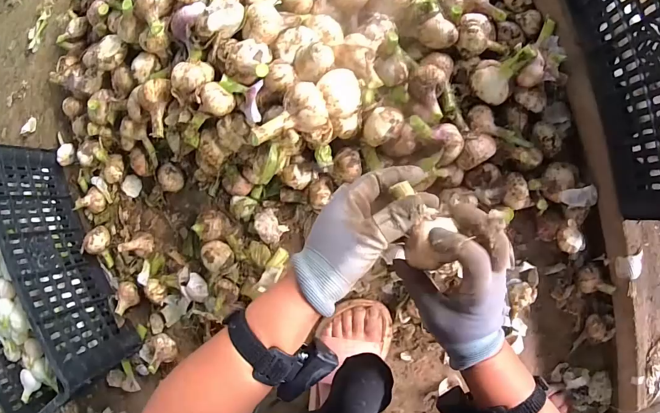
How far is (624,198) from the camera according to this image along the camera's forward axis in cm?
40.8

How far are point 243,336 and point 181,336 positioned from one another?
0.379 m

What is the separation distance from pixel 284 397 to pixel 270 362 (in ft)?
0.229

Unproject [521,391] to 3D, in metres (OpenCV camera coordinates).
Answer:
(0.174, 0.175, 0.292)

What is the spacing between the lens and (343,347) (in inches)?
20.48

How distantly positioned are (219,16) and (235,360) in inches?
14.76

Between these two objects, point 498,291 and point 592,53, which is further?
point 592,53

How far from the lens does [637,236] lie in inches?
16.42

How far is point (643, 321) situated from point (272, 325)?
1.794ft

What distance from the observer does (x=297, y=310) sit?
1.008ft

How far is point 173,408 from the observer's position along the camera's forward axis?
0.280 meters

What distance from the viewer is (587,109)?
0.439 metres

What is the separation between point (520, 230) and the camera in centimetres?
54.3

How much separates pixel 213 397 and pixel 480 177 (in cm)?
43.7

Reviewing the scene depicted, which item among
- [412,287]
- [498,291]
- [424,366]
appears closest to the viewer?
[498,291]

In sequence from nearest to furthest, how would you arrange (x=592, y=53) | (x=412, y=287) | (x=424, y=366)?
(x=412, y=287)
(x=592, y=53)
(x=424, y=366)

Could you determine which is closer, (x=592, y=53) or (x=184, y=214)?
(x=592, y=53)

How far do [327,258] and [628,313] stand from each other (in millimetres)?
480

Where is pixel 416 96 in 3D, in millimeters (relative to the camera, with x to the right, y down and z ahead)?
(111, -150, 487)

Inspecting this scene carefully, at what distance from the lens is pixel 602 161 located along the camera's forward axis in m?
0.434

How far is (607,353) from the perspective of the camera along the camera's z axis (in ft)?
1.723

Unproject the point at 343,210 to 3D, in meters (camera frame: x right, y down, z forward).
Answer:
(0.012, 0.003, 0.323)
